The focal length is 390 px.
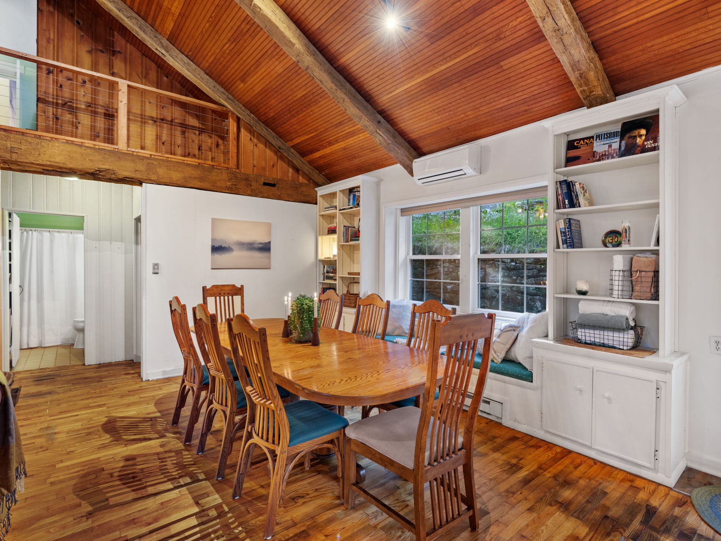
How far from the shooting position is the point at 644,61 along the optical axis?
8.28 feet

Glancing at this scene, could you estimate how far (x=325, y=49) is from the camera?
3.61m

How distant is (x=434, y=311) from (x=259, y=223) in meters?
3.21

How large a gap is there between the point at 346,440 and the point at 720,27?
3.07 meters

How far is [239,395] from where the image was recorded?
8.36 ft

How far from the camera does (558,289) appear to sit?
9.74 feet

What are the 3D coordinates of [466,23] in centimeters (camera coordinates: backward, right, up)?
(-280, 76, 176)

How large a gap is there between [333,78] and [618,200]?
2637 millimetres

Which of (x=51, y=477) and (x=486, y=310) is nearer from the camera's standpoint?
(x=51, y=477)

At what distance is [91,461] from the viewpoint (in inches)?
101

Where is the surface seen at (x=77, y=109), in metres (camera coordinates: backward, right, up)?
(-4.55, -3.23, 1.84)

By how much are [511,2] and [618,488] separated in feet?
10.0

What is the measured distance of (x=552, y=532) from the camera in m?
1.87

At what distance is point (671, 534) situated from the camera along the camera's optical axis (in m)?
1.85

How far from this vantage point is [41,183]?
15.9 ft

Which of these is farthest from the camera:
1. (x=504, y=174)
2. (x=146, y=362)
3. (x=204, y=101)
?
(x=204, y=101)

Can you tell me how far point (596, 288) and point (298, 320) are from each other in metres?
2.22

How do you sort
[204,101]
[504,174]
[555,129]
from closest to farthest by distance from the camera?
[555,129]
[504,174]
[204,101]

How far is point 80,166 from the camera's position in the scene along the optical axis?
4.11 m

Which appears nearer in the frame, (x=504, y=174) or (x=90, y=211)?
(x=504, y=174)

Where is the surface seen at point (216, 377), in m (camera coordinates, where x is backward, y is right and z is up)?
(-2.52, -0.91, -0.68)

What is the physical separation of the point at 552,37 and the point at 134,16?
14.3 feet

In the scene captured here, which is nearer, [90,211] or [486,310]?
[486,310]
